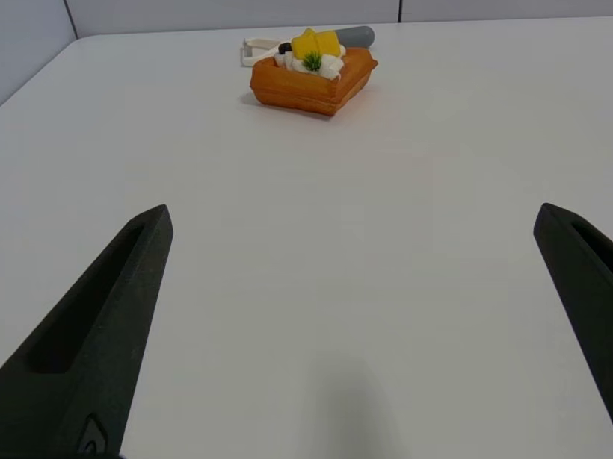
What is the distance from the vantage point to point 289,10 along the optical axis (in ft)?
1.96

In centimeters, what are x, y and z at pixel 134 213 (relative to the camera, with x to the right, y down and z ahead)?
(-11.2, -1.0, 31.7)

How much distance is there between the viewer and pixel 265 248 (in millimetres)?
285

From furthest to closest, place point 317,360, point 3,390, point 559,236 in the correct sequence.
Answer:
point 317,360 > point 559,236 > point 3,390

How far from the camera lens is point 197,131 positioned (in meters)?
0.40

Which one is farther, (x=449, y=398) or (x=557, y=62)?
(x=557, y=62)

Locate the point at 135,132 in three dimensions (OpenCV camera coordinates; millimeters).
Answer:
(-141, -80, 405)

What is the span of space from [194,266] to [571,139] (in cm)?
29.5

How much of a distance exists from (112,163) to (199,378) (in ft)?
0.71

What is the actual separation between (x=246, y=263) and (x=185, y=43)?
1.311 feet

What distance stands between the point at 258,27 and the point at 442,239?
442mm

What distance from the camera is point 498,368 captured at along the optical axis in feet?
0.69

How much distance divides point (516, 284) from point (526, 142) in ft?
0.51

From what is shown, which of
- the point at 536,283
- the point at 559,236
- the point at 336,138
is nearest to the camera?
the point at 559,236

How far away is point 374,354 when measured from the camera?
222 mm

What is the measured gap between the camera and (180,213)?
0.32m

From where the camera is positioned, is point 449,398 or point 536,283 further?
point 536,283

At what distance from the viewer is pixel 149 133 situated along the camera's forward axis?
404 millimetres

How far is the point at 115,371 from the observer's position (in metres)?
0.09

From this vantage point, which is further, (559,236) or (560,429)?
(560,429)

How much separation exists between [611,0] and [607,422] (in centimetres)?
59.1

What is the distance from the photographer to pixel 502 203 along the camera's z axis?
0.30 meters

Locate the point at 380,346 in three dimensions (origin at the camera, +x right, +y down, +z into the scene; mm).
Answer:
(35, 55, 224)
